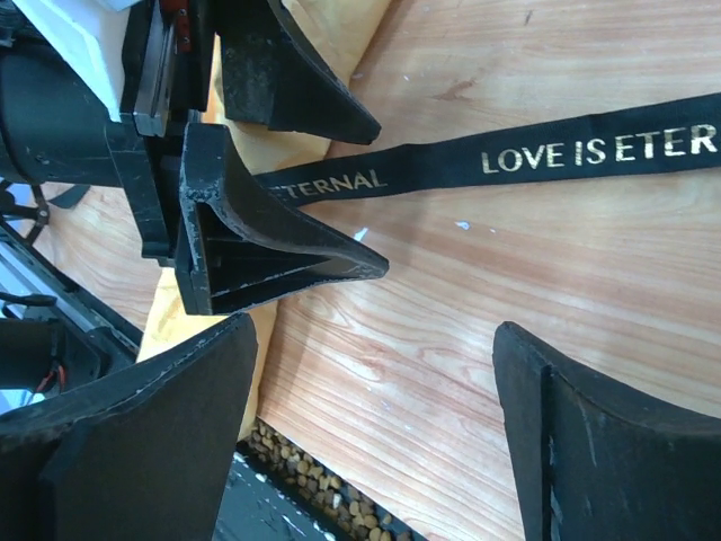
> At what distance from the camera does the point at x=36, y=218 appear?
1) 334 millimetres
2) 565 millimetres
2
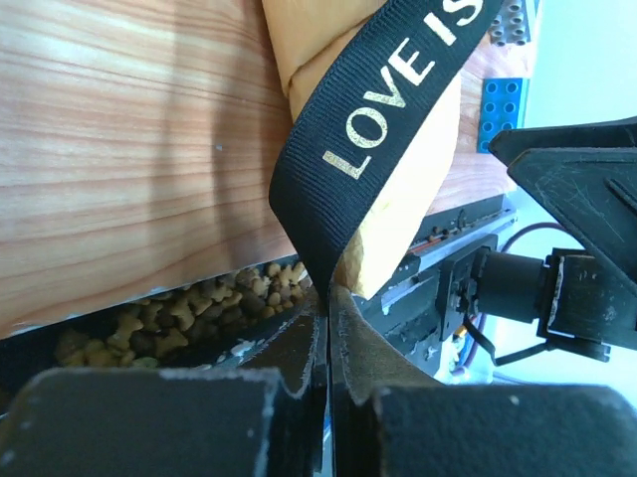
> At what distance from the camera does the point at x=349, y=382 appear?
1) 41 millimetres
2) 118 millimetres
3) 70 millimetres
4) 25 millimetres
3
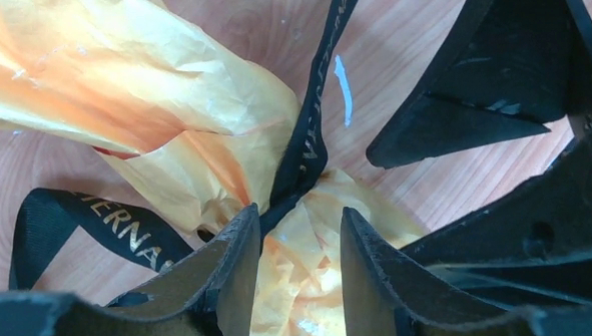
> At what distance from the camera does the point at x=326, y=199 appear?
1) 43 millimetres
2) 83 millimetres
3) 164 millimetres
3
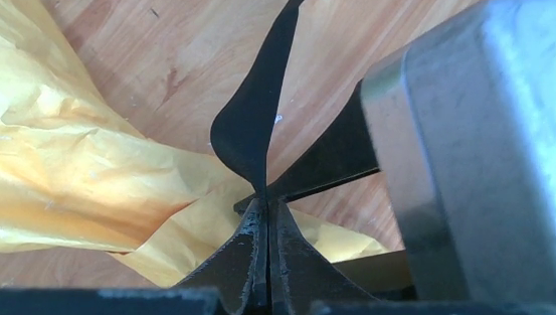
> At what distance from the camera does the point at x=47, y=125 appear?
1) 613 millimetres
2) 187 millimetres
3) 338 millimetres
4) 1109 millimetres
2
